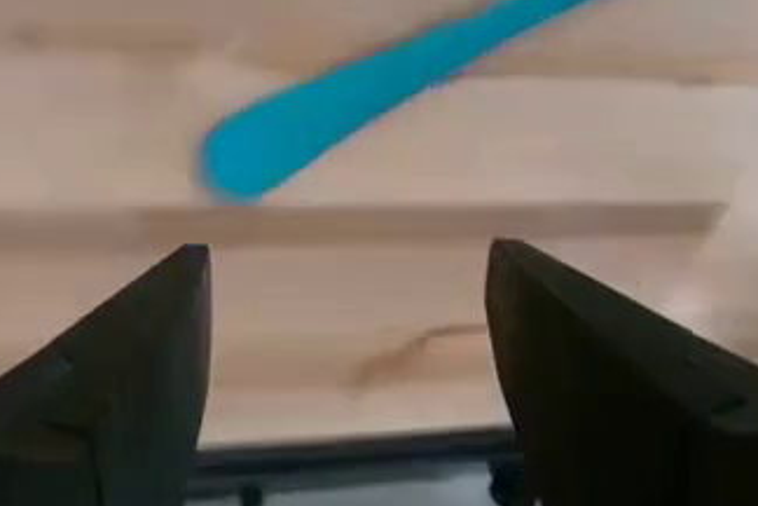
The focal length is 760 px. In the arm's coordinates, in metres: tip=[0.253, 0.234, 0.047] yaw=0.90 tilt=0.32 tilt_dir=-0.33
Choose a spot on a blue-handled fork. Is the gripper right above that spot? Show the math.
Blue-handled fork: pixel (450, 59)
Spot straight below the gripper: (298, 60)
Gap right in the image ~ 0.032 m
Gap up in the image ~ -0.002 m
Image right, in the arm's axes = (cos(yaw), sin(yaw)) = (cos(0.90), sin(0.90)) = (0.622, 0.783)
Image up, in the arm's axes = (-sin(yaw), cos(yaw)) = (-0.783, 0.622)
Move = gap right * image right + gap up * image up = 0.032 * (0.622, 0.783) + (-0.002) * (-0.783, 0.622) = (0.021, 0.024) m
Goal = tip + move = (0.253, 0.234) + (0.021, 0.024) = (0.274, 0.258) m
Distance to move = sqrt(0.021**2 + 0.024**2) = 0.032 m
Lined up (within 0.02 m)? 0.032 >= 0.02, so no
